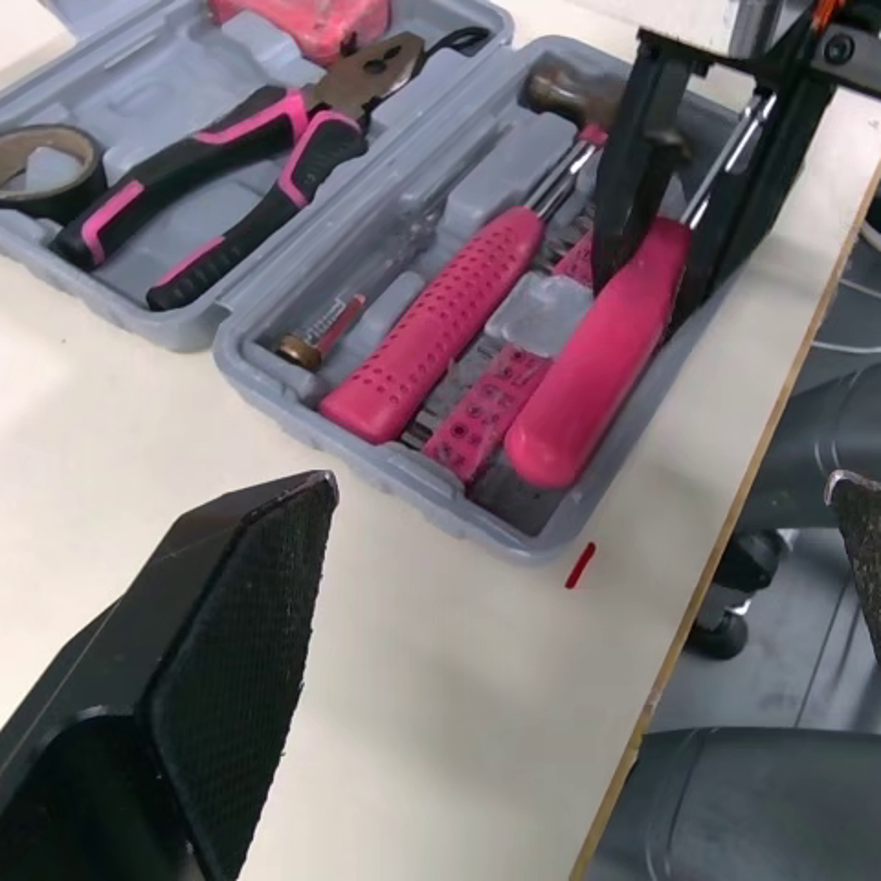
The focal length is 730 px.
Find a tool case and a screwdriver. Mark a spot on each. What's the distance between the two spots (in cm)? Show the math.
Tool case: pixel (155, 72), depth ~ 28.2 cm
Screwdriver: pixel (379, 399), depth ~ 21.2 cm
Offset in the image plane ~ 16.8 cm
Depth offset = 28.2 - 21.2 = 7.0 cm
Straight-line distance = sqrt(offset in the image plane**2 + depth offset**2) = sqrt(16.8**2 + 7.0**2) = 18.2 cm
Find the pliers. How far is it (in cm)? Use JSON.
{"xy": [318, 120], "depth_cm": 26.4}
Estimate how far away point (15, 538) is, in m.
0.201
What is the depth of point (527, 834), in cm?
18.1
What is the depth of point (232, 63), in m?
0.284
